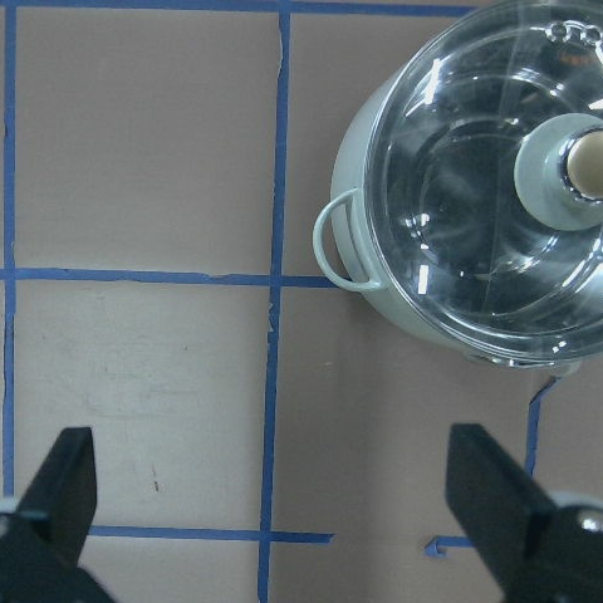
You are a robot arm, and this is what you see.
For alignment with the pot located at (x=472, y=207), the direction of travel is right.
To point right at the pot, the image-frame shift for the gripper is up.
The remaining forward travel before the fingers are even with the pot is thirty centimetres.
